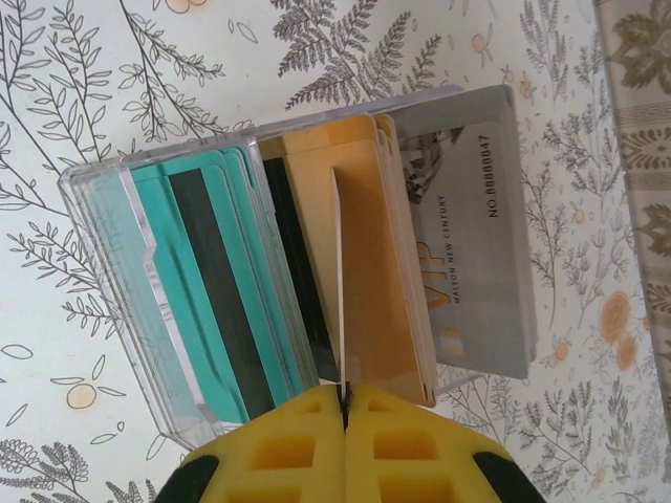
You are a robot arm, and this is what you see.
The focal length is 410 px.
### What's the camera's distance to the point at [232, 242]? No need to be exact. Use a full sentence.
The point at [232, 242] has a depth from the camera of 4 in.

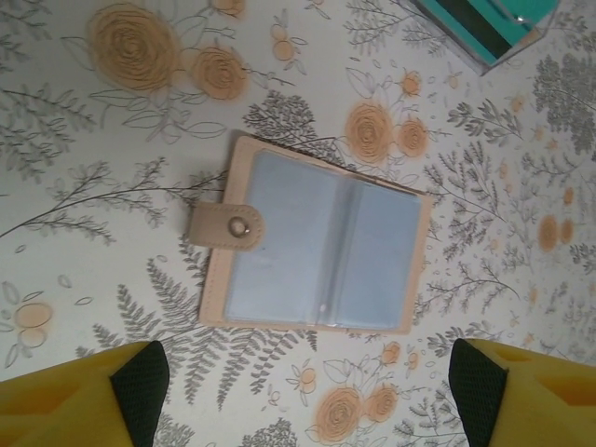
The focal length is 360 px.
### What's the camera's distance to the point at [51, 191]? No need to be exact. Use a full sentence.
The point at [51, 191] has a depth from the camera of 6 in.

